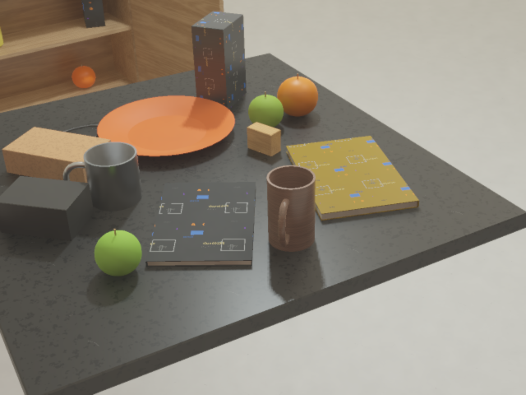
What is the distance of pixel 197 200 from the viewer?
1231 mm

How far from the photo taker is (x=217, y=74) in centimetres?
150.5

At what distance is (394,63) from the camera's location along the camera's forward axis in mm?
4255

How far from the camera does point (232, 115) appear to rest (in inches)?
57.87

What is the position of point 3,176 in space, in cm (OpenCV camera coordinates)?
(-44.8, -3.6, 133.4)

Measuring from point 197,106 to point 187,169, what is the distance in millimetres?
229

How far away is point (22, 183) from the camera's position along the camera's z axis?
3.930 ft

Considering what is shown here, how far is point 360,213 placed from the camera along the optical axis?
1.20 m

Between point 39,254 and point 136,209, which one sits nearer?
point 39,254

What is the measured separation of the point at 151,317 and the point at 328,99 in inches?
28.78

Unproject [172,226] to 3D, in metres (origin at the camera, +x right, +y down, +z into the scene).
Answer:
(-0.137, 0.044, 1.167)

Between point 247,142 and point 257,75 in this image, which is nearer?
point 247,142

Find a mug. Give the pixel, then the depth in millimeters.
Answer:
[111,179], 1199 millimeters

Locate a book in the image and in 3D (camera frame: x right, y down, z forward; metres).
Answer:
(204, 225), at (-0.089, 0.043, 1.167)

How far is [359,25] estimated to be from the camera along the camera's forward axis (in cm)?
482.1

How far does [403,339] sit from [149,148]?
49.10 inches

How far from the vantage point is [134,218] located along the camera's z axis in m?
1.21

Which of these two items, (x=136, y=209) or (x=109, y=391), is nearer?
(x=136, y=209)

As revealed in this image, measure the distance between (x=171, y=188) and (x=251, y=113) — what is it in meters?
0.26
